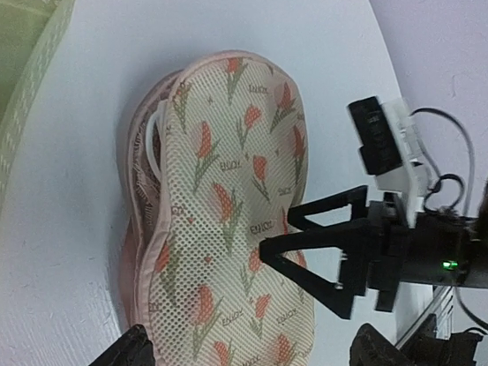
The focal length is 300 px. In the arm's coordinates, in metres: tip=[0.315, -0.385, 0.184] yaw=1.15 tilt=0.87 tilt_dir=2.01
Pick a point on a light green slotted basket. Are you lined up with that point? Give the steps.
Light green slotted basket: pixel (25, 14)
Where the gripper would land if lowered vertically: (147, 292)
Offset right in the picture ≈ -0.131 m
Offset up in the picture ≈ 0.222 m
Picture right, in the arm's axes = (cos(yaw), sin(yaw)) = (cos(1.15), sin(1.15)) = (0.408, 0.913)
Picture up, in the arm's axes = (-sin(yaw), cos(yaw)) = (-0.913, 0.408)
Move = offset right × picture right + offset up × picture up = -0.131 × (0.408, 0.913) + 0.222 × (-0.913, 0.408) = (-0.256, -0.029) m
New position = tip + move = (0.315, -0.385) + (-0.256, -0.029) = (0.059, -0.414) m
Distance to move = √((-0.256)² + (-0.029)²) = 0.258 m
Lined up (within 0.02 m)? 0.258 ≥ 0.02, so no
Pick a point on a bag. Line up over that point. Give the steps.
Bag: pixel (216, 162)
Where the gripper would land if lowered vertically: (147, 292)
Offset right in the picture ≈ 0.048 m
Offset up in the picture ≈ 0.093 m
Picture right, in the arm's axes = (cos(yaw), sin(yaw)) = (cos(1.15), sin(1.15)) = (0.408, 0.913)
Picture up, in the arm's axes = (-sin(yaw), cos(yaw)) = (-0.913, 0.408)
Move = offset right × picture right + offset up × picture up = 0.048 × (0.408, 0.913) + 0.093 × (-0.913, 0.408) = (-0.065, 0.082) m
New position = tip + move = (0.315, -0.385) + (-0.065, 0.082) = (0.250, -0.303) m
Distance to move = √((-0.065)² + 0.082²) = 0.105 m
Lined up to begin with (within 0.02 m)? 0.105 ≥ 0.02, so no
